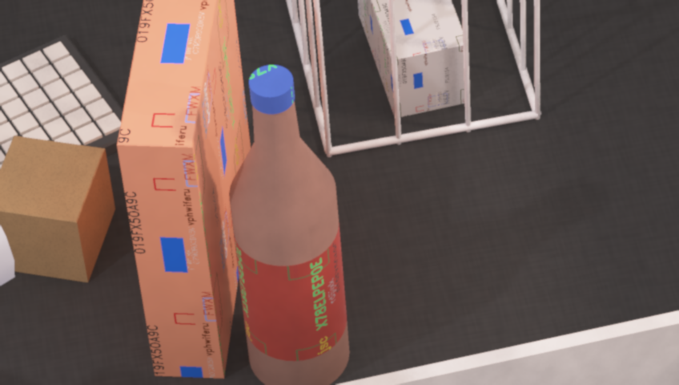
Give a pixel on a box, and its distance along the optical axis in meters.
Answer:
(185, 178), 2.045 meters

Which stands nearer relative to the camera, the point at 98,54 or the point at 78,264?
the point at 78,264

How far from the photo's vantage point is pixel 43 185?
225.5 centimetres

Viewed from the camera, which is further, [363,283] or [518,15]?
[518,15]

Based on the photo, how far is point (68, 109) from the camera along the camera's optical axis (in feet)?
7.818

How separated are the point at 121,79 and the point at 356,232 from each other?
25.9 cm

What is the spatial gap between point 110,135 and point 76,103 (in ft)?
0.144

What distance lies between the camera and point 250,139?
7.788ft

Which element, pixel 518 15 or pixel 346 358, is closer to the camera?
pixel 346 358

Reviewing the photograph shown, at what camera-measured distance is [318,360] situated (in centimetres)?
218.0

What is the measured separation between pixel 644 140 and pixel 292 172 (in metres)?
0.412

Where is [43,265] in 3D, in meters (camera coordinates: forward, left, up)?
(2.281, 0.229, -0.057)

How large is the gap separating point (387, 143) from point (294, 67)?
119 millimetres

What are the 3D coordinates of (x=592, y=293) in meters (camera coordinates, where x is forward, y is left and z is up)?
(2.251, -0.193, -0.077)

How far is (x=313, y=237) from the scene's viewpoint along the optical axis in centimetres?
207.8

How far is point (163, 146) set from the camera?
6.634ft

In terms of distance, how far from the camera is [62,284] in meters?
2.286

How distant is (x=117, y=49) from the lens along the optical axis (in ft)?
8.031
